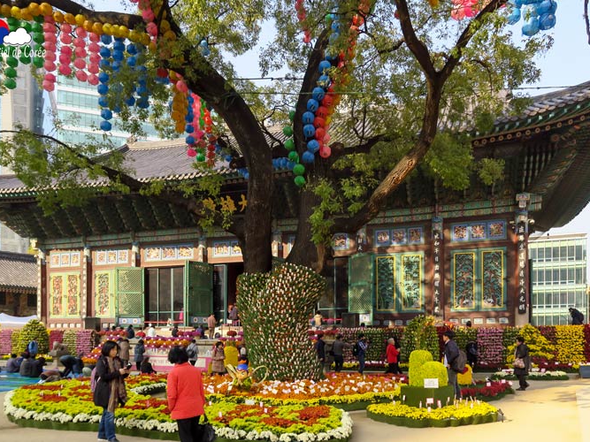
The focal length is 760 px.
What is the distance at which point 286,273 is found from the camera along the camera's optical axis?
15.7m

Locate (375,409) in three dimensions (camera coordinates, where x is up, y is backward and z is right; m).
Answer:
(-3.23, -12.93, 1.37)

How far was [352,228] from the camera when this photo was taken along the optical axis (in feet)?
51.6

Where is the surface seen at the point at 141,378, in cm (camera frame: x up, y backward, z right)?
(-375, -1794, -366)

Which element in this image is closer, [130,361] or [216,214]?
[216,214]

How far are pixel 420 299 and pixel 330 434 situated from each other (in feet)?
43.5

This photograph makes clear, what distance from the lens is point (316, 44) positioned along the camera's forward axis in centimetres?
1661

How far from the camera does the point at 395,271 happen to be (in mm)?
23775

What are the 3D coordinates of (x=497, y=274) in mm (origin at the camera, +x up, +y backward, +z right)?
(-1567, -22202, 5931)

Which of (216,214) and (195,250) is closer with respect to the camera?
(216,214)

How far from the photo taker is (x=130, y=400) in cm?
1356

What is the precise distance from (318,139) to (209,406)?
6222 mm

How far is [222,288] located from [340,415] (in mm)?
15906

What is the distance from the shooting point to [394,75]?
16.5 metres

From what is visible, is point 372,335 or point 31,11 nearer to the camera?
point 31,11

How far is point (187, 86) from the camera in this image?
15.1m

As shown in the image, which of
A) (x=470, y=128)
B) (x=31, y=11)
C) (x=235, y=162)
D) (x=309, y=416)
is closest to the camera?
(x=309, y=416)

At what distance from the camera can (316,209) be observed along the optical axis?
1557cm

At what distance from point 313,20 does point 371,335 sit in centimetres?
1061

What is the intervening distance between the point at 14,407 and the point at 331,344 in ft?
35.9

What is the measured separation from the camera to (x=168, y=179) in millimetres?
25718

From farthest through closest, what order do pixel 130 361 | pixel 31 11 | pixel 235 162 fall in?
1. pixel 130 361
2. pixel 235 162
3. pixel 31 11

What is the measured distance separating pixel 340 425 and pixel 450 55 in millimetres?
6862
